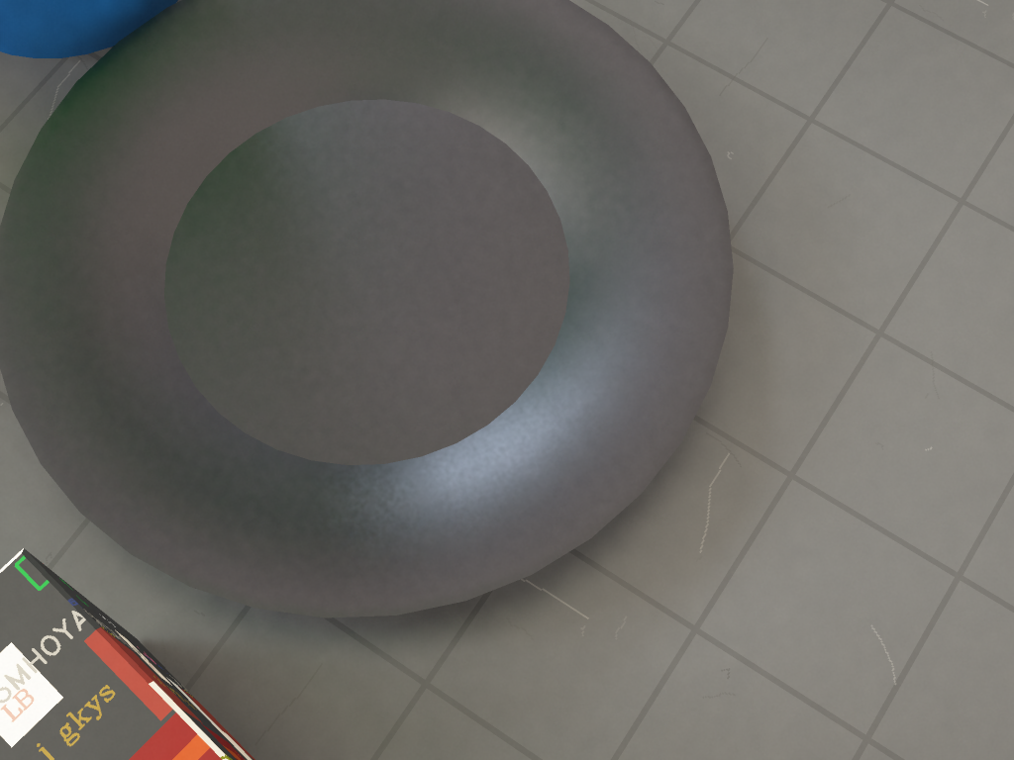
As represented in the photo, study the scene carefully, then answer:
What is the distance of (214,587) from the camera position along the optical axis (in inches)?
11.88

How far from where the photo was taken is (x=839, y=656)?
0.310 metres

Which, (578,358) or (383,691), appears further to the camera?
(578,358)

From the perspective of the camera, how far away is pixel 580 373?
0.326 m

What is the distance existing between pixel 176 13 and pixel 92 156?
0.043 m

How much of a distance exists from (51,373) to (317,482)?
0.065m

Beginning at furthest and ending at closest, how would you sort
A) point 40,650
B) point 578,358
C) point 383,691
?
1. point 578,358
2. point 383,691
3. point 40,650

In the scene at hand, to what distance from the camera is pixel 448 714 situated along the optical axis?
1.004 feet

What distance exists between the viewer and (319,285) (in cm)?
34.0

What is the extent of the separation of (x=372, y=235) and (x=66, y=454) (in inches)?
3.47

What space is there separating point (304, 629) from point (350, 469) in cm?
3.7

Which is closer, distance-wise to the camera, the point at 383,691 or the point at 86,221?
the point at 383,691

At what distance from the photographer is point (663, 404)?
1.041 ft

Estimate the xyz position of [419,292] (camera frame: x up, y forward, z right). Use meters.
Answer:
(0.021, 0.339, -0.021)

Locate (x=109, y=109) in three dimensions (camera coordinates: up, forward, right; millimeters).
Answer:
(66, 348, -97)

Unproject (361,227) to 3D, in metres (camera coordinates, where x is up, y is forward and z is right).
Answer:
(0.037, 0.345, -0.035)

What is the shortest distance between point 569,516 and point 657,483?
2.7cm

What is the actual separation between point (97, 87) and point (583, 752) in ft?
0.642

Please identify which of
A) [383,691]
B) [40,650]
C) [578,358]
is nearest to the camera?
[40,650]

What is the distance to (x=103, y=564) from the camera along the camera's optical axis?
1.047 ft

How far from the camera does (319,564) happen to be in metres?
0.305

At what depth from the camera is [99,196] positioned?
1.119ft
